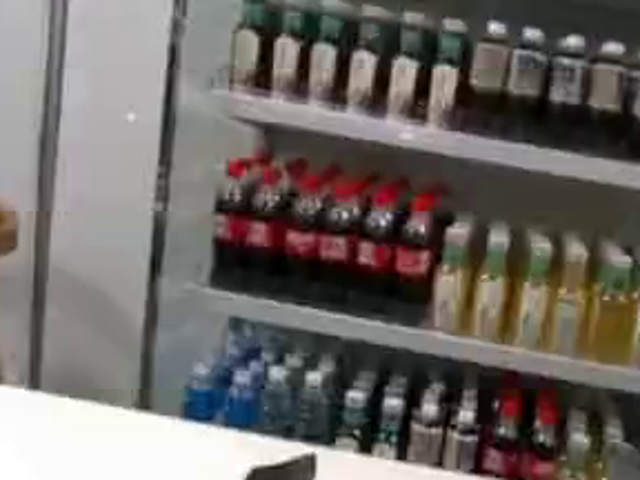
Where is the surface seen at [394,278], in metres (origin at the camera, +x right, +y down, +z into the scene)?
(0.140, 0.072, 1.364)

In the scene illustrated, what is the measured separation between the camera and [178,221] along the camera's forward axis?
54.23 inches

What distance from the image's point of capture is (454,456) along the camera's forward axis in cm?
132.9

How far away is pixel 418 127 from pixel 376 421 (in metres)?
0.559

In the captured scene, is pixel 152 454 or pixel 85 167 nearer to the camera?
pixel 152 454

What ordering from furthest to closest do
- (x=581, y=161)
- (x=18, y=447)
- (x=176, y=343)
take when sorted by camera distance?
(x=176, y=343)
(x=581, y=161)
(x=18, y=447)

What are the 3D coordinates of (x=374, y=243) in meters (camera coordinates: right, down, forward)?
(0.102, 0.007, 1.355)

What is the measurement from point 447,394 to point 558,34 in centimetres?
79.2

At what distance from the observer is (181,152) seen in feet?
4.379

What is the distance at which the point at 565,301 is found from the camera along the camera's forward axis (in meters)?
1.272

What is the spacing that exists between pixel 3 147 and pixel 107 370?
0.655 metres

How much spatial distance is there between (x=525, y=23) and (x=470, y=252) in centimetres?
54.5

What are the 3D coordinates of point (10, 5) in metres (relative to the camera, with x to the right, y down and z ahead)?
(-0.781, -0.594, 2.122)

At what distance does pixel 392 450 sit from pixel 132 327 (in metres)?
1.014

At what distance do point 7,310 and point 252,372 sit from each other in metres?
1.042

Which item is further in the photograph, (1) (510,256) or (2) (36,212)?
(2) (36,212)

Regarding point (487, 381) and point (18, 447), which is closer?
point (18, 447)

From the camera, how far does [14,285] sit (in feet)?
7.182

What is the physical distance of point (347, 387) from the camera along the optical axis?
147.3 cm

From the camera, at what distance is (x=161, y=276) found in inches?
52.94

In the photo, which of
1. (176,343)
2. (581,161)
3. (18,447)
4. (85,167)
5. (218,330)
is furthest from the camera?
(85,167)

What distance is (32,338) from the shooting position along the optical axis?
219.0 cm

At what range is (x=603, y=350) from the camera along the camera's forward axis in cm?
127.3
